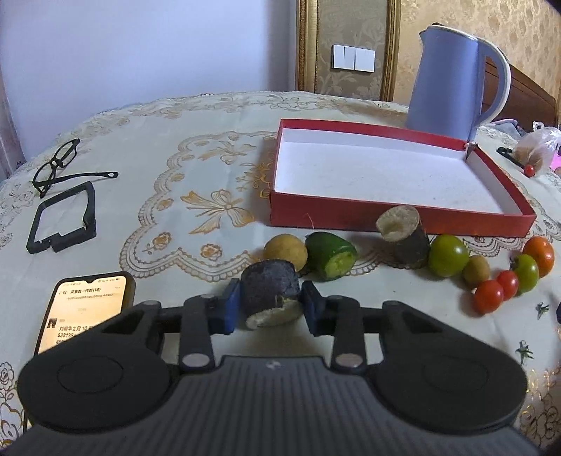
Tell me the distance between the small tan round fruit located at (285, 250) and the pale blue electric kettle located at (452, 81). Give it in metres. Answer in JSON.
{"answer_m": 0.441}
What's the straight distance from the surface at (180, 299) over to the surface at (189, 283)? Give it in metres. Answer in JSON.
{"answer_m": 0.015}
From where the camera sits, does the pale blue electric kettle located at (452, 81) lie nearer than the small tan round fruit located at (285, 250)? Answer in JSON.
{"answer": false}
closest to cam between the cream embroidered tablecloth located at (175, 210) and the lit black smartphone located at (84, 309)? Answer in JSON.
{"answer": "lit black smartphone"}
